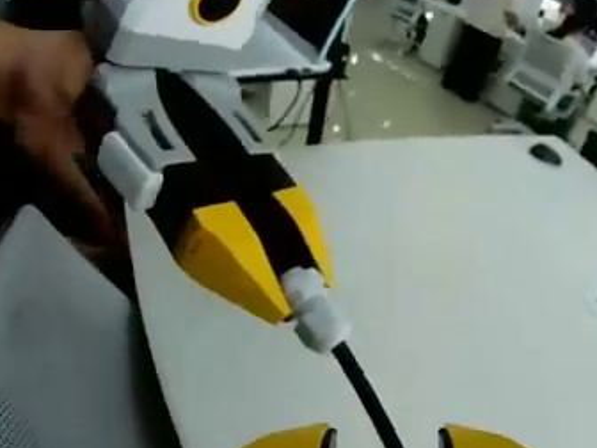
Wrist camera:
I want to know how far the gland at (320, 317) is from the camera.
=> Around 13.2 cm.
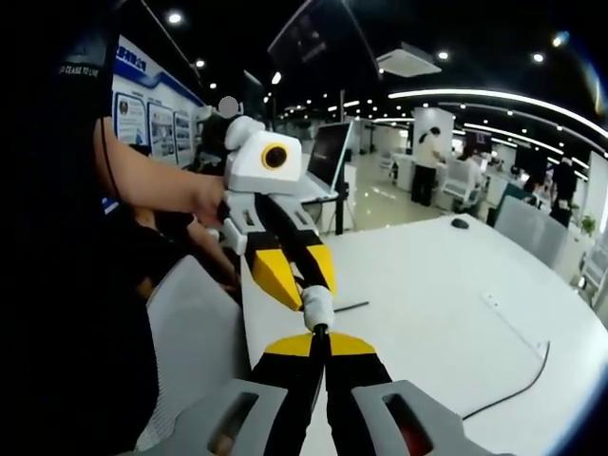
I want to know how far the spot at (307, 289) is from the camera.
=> Around 13.3 cm.
